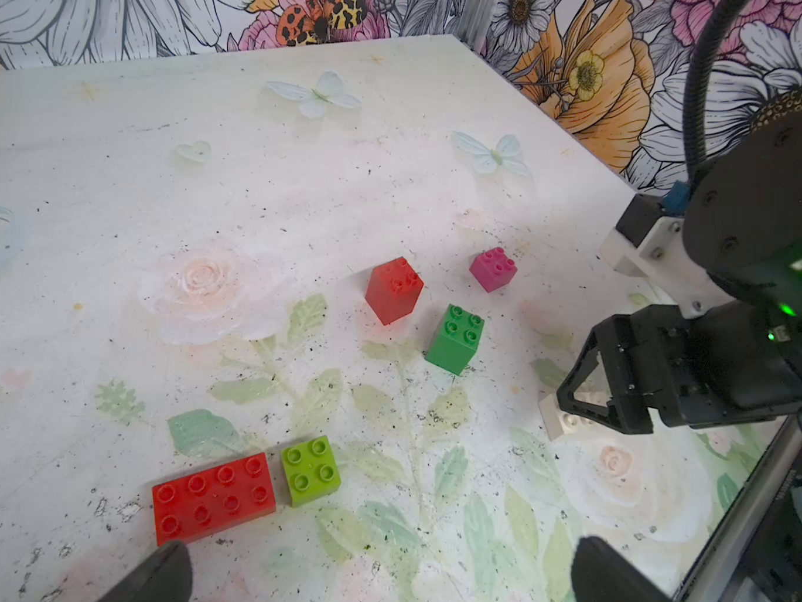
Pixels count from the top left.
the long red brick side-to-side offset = 9.8 cm to the left
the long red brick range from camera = 22.6 cm
